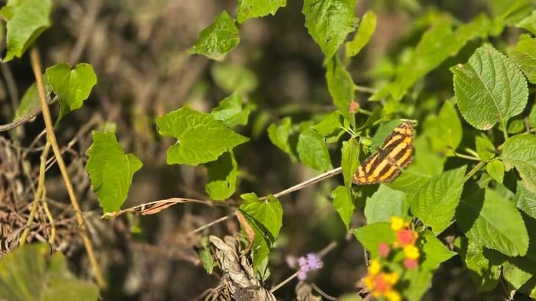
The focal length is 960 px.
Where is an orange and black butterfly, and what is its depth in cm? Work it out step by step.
Location: (388, 157)
Edges: (363, 184), (412, 122)
Size in the image = √((412 − 363)² + (184 − 122)²) = 79 px
Physical size ≈ 4.0 cm
Depth = focal length × physical size / size in the image = 960 × 4.0 / 79 = 48.6 cm
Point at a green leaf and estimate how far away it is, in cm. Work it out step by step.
Location: (196, 136)
Edges: (158, 129), (249, 139)
Size in the image = √((249 − 158)² + (139 − 129)²) = 92 px
Physical size ≈ 4.6 cm
Depth = focal length × physical size / size in the image = 960 × 4.6 / 92 = 48.0 cm
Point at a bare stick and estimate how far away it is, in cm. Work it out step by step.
Location: (63, 168)
Edges: (31, 49), (102, 288)
Size in the image = √((102 − 31)² + (288 − 49)²) = 249 px
Physical size ≈ 13.2 cm
Depth = focal length × physical size / size in the image = 960 × 13.2 / 249 = 50.9 cm
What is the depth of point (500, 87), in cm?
48.4
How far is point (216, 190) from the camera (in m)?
0.509
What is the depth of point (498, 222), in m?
0.456
